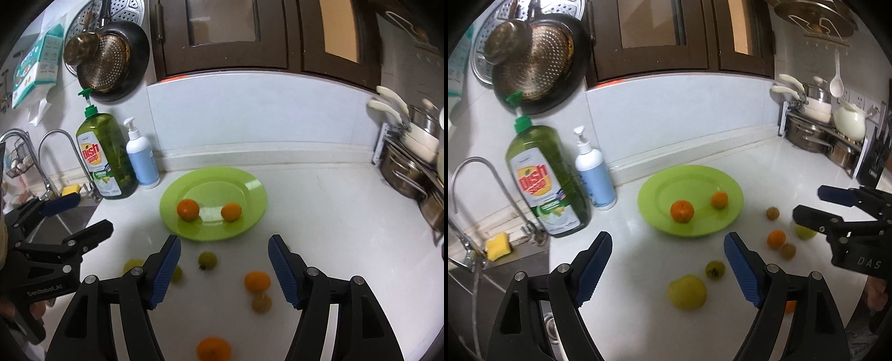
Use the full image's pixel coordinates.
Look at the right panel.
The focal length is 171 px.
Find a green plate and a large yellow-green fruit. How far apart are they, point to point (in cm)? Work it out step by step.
Green plate: pixel (706, 177), depth ≈ 40.4 cm
Large yellow-green fruit: pixel (687, 292), depth ≈ 17.3 cm
Gap in the image plane ≈ 16.4 cm
Depth gap = 40.4 - 17.3 = 23.1 cm
Distance = √(gap in the image plane² + depth gap²) = √(16.4² + 23.1²) = 28.3 cm
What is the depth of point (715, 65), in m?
0.431
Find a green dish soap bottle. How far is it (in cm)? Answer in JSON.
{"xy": [543, 177], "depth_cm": 22.4}
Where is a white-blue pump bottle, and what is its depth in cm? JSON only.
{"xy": [595, 175], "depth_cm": 30.4}
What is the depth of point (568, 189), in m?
0.271
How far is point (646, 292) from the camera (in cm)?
21.6
